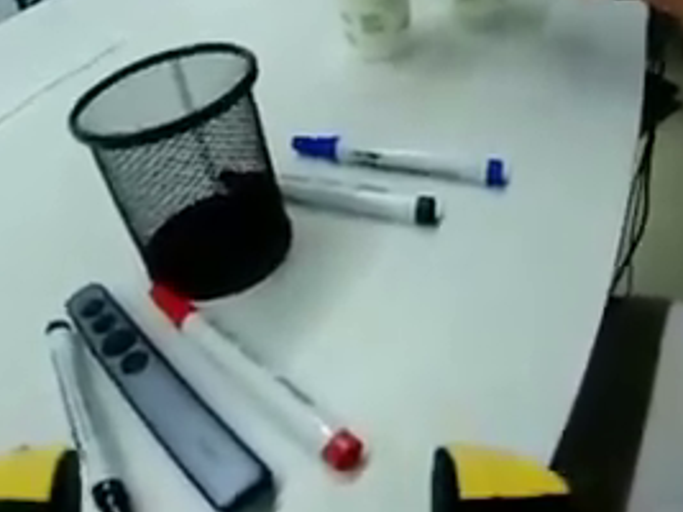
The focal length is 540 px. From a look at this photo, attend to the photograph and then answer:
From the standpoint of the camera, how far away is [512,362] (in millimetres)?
208

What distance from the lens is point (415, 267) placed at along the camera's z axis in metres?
0.253

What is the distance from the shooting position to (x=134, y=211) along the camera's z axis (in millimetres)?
220

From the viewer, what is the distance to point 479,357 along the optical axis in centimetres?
21.2

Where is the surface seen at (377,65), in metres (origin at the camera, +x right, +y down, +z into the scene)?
(0.032, -0.153, 0.418)

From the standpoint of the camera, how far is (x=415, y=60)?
1.359 ft

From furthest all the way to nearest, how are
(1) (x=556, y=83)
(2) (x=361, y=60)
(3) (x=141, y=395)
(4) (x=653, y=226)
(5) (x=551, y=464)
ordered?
1. (4) (x=653, y=226)
2. (2) (x=361, y=60)
3. (1) (x=556, y=83)
4. (3) (x=141, y=395)
5. (5) (x=551, y=464)

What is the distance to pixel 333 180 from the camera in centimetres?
29.2

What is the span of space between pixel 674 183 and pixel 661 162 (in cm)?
10.5

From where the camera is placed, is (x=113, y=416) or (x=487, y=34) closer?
(x=113, y=416)

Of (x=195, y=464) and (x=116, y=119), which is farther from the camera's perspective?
(x=116, y=119)

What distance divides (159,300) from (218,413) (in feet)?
0.217

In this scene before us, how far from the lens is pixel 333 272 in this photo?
10.23 inches

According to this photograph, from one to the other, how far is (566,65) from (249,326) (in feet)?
1.015

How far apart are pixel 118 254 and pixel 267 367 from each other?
127mm

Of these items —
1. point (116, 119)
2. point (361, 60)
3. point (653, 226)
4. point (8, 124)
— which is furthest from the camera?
point (653, 226)

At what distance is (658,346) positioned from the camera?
339 millimetres

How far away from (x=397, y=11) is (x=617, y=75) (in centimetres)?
17.9

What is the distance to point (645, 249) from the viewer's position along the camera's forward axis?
121.3cm

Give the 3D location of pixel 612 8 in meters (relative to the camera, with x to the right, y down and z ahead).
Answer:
(0.280, -0.230, 0.446)

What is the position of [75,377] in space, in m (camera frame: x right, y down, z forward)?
(-0.117, 0.058, 0.218)

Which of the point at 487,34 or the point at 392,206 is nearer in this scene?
the point at 392,206

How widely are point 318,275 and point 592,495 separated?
0.218 metres
